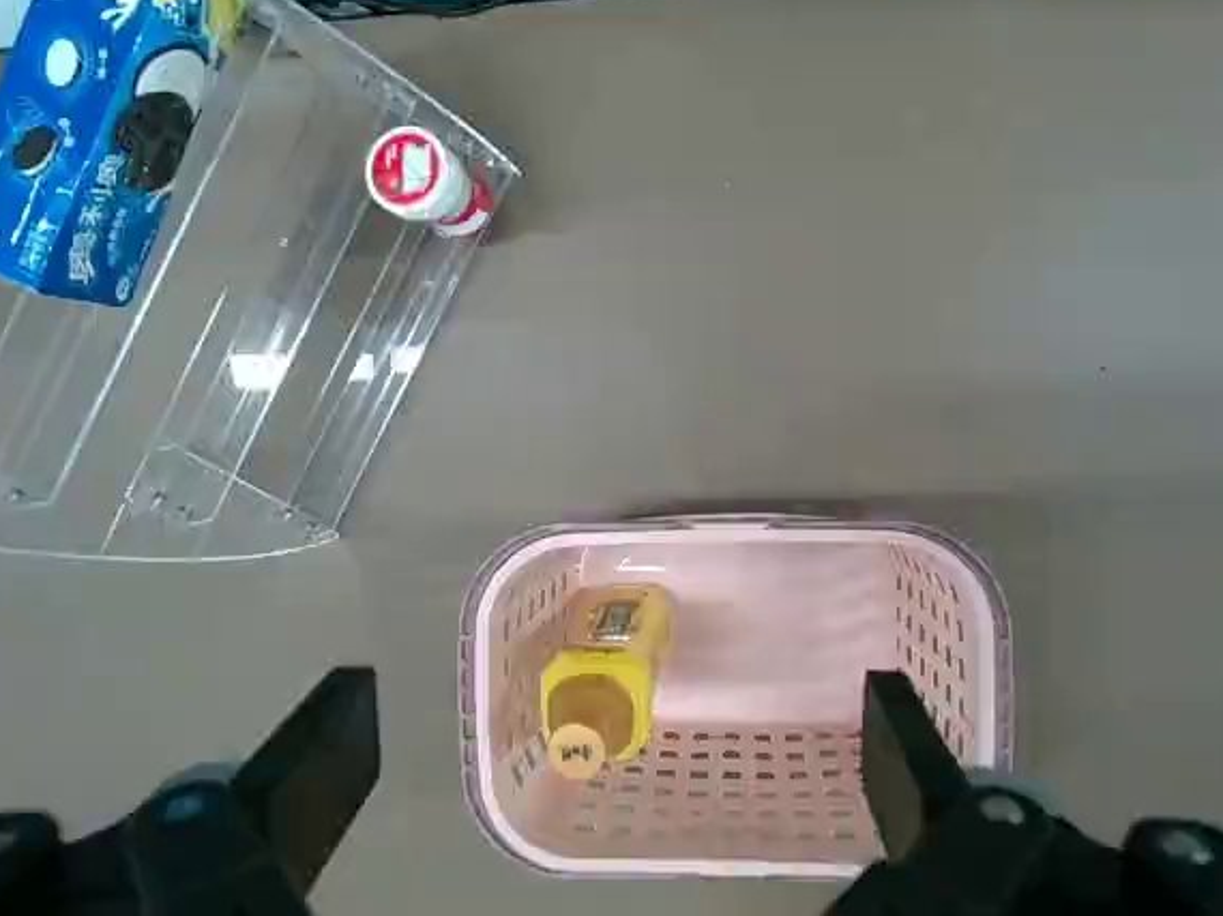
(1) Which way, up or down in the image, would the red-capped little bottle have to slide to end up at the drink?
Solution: down
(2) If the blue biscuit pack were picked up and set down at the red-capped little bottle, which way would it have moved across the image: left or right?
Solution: right
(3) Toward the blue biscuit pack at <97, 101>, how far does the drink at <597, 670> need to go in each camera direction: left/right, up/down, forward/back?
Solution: 22.3 centimeters left, then 28.3 centimeters up, then 7.5 centimeters back
